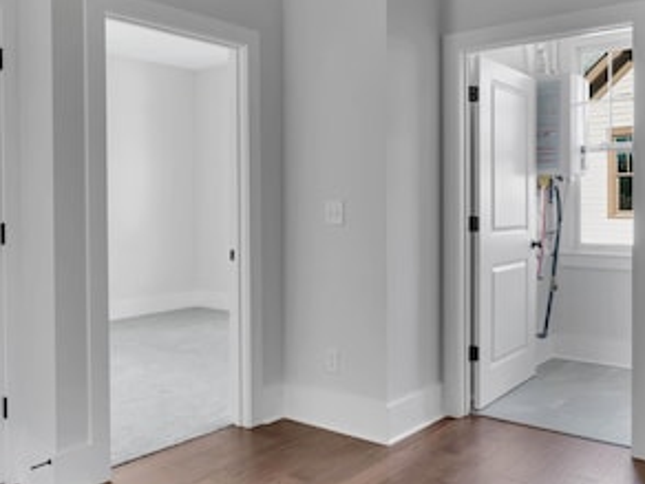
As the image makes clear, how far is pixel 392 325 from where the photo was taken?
138 inches

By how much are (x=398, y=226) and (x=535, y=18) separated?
1.22 meters

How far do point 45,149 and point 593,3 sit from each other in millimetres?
2500

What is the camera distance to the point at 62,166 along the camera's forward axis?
2897 millimetres

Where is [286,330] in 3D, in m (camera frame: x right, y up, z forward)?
(-0.19, -0.48, 3.90)

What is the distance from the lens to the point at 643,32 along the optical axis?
121 inches

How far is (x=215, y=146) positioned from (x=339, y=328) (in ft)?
15.2

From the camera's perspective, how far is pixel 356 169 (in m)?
3.54

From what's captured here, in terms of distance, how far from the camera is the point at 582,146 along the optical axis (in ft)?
16.3

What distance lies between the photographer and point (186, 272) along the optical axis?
7.98m

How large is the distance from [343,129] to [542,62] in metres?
2.22

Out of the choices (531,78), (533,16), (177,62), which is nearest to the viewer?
(533,16)

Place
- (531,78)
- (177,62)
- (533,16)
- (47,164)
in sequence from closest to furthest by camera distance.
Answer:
1. (47,164)
2. (533,16)
3. (531,78)
4. (177,62)

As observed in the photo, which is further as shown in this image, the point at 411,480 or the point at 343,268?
the point at 343,268

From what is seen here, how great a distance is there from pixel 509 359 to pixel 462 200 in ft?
3.65

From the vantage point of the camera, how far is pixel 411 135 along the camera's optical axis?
143 inches

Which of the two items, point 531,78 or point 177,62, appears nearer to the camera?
point 531,78

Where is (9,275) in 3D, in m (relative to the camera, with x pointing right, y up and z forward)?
(-1.28, -0.13, 2.99)

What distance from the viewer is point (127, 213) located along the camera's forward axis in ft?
24.3

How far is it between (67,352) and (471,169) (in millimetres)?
2202

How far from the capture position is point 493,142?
3.93m

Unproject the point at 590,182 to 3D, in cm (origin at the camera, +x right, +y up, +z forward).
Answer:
(199, 44, 517)

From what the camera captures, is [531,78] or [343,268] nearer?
[343,268]
